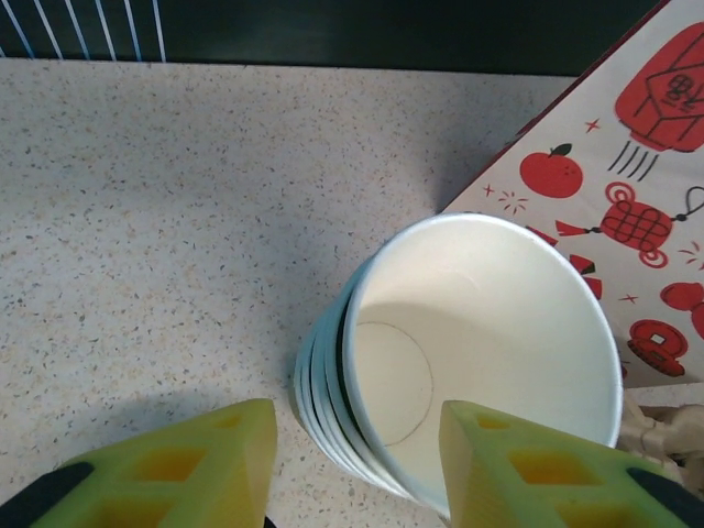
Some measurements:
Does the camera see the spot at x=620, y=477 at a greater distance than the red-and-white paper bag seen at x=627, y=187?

no

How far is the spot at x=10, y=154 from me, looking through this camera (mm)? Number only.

291

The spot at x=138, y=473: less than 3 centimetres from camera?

no

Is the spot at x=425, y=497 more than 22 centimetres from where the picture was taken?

no

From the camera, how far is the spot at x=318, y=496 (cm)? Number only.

27.3

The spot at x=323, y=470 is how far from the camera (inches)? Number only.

11.0

